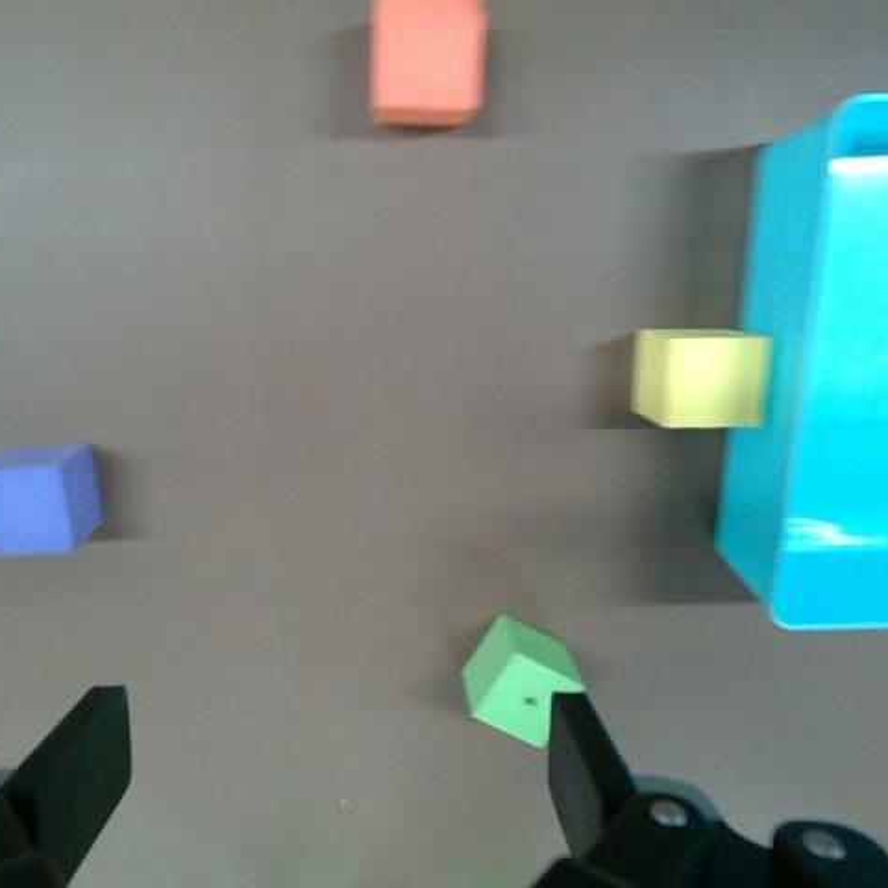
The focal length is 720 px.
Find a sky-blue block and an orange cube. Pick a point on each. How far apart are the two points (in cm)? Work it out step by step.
Sky-blue block: pixel (32, 494), depth ≈ 47.0 cm
Orange cube: pixel (428, 41), depth ≈ 40.9 cm
Gap across the image ≈ 37.0 cm
Depth gap = 47.0 − 40.9 = 6.1 cm
Straight-line distance = √(gap across the image² + depth gap²) = √(37.0² + 6.1²) = 37.5 cm
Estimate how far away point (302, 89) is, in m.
0.47
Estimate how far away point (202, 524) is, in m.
0.54
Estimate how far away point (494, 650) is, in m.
0.54
